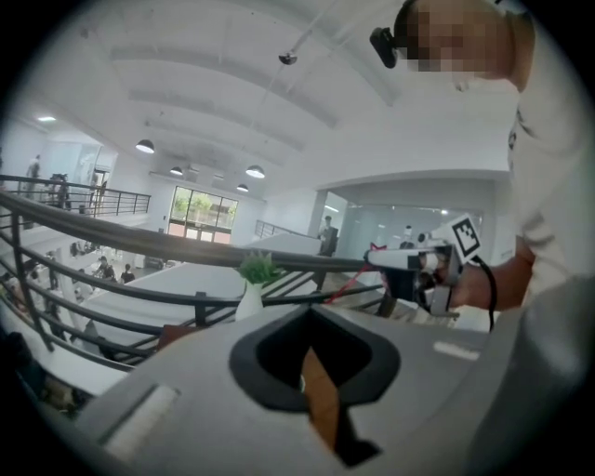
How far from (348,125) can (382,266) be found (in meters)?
3.63

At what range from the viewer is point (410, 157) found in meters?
1.49

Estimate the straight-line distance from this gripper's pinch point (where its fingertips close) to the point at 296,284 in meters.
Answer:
2.56

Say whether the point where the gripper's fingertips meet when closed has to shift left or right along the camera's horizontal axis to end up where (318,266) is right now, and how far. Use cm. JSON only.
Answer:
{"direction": "right", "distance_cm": 6.7}

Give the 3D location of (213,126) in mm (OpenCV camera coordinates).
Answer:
(-2920, -3504, 3379)

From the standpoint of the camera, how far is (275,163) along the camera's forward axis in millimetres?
5279

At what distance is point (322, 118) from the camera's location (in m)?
2.75

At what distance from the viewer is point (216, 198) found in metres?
6.05

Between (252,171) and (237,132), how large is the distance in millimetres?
1734

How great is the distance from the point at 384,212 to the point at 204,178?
7134mm

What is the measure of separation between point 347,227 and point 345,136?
9.279ft

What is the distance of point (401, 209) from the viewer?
11.374ft

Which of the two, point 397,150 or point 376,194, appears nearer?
point 397,150

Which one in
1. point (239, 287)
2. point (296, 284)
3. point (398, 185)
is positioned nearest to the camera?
point (239, 287)

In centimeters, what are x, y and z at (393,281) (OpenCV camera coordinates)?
(15.8, 8.1, 21.6)

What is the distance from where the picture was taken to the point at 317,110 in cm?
262.6

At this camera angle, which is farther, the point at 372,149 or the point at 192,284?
the point at 372,149

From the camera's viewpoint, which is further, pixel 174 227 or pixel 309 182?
pixel 174 227

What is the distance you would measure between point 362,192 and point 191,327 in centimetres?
496.5

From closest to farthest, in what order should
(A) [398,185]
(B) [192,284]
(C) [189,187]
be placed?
(B) [192,284], (A) [398,185], (C) [189,187]

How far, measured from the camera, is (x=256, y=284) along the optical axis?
0.44 metres

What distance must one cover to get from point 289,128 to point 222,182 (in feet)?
13.49

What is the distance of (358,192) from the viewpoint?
4.49 metres

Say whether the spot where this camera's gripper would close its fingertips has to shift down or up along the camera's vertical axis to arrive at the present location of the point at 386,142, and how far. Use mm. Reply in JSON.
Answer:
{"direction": "up", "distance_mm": 1550}

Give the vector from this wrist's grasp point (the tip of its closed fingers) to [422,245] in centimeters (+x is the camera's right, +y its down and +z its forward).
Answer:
(20.9, -3.4, 10.2)

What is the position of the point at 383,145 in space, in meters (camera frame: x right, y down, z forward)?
(1.293, -1.467, 1.876)

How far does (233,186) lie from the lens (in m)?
6.01
